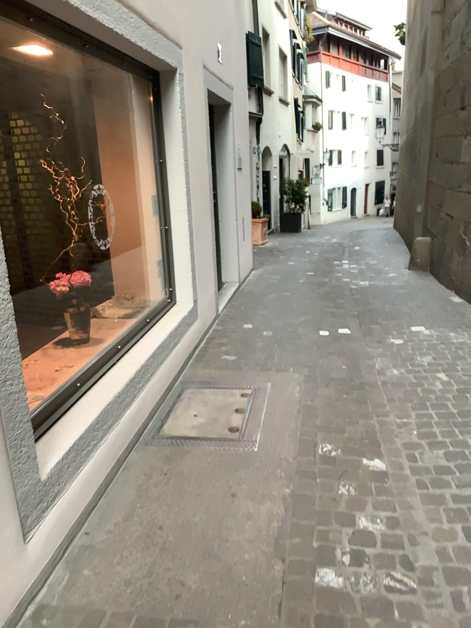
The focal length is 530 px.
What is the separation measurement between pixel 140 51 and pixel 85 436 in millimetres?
2105

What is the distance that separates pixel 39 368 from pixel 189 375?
1127 mm

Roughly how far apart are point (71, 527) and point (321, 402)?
1681 mm

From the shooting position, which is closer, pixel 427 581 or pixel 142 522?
pixel 427 581

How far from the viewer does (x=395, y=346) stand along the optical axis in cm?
425

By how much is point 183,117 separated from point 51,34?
5.04 ft

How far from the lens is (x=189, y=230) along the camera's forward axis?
4.02m

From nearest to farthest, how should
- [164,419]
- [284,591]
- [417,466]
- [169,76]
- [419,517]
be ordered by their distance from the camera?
[284,591] → [419,517] → [417,466] → [164,419] → [169,76]

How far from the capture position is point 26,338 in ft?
15.5

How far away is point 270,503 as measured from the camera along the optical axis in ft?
7.56

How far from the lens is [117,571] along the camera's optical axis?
1938mm

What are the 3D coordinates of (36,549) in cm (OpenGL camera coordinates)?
(-70, -83, -184)

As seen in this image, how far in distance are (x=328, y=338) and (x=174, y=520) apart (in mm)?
2579

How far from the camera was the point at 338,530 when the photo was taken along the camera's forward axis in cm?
213

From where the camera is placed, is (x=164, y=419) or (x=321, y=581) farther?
(x=164, y=419)

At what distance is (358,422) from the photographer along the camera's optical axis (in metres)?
3.01

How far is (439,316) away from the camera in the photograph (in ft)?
16.1

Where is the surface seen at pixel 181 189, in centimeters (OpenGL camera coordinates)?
(-41, 91, -390)

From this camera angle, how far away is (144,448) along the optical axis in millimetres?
2773

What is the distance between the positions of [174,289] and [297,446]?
1.76 meters

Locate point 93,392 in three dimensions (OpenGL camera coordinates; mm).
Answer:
(-690, -387, -2533)

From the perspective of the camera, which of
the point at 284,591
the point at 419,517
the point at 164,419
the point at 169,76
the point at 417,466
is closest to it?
the point at 284,591

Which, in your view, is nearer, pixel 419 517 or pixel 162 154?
pixel 419 517
